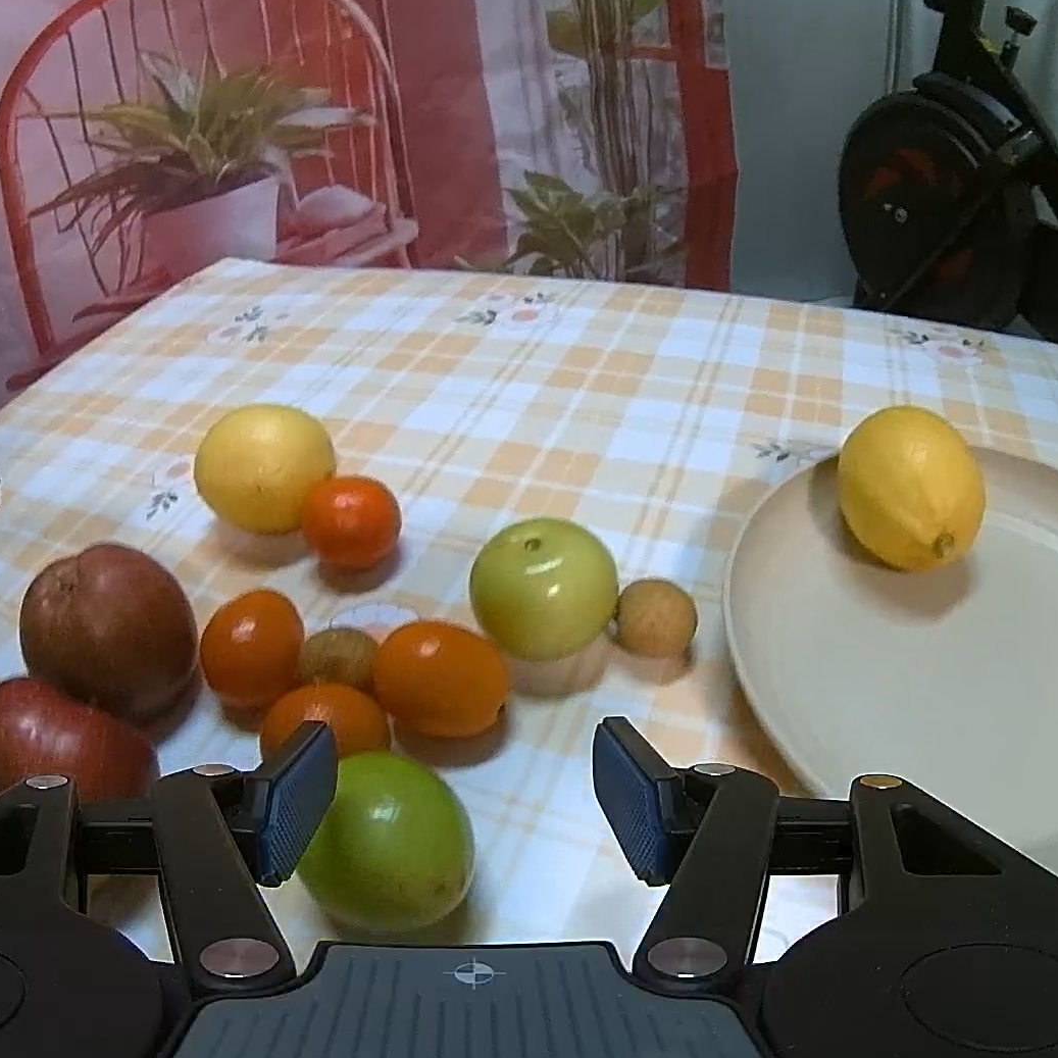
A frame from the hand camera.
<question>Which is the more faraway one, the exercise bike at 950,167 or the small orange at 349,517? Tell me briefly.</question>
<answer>The exercise bike.</answer>
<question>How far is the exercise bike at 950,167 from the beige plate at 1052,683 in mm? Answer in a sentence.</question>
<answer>My estimate is 1191 millimeters.</answer>
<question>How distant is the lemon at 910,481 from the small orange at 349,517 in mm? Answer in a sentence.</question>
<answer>I get 202 millimeters.</answer>
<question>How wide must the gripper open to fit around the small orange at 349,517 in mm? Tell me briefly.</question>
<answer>38 millimeters, roughly.</answer>
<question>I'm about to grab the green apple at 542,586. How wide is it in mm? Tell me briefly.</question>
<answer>About 45 millimeters, judging by the image.</answer>
